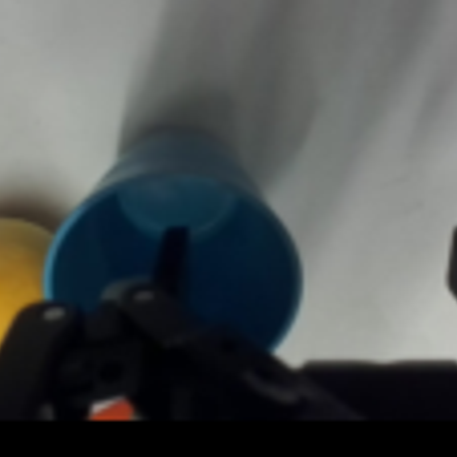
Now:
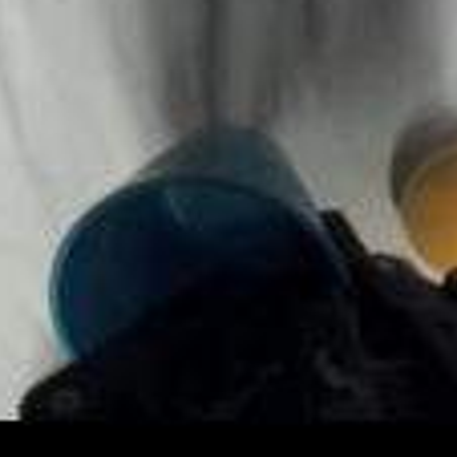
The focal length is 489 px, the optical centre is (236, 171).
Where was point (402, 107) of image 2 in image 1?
out of view
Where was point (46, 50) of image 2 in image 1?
out of view
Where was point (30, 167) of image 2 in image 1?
out of view
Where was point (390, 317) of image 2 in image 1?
on the gripper
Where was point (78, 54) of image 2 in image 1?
out of view
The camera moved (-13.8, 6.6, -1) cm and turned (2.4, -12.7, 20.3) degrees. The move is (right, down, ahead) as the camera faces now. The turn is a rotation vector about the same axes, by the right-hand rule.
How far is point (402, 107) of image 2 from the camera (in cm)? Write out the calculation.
In image 1: out of view, so can't triangulate
Depth ≈ 24.3 cm
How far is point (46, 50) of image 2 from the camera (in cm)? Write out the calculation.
In image 1: out of view, so can't triangulate
Depth ≈ 23.9 cm
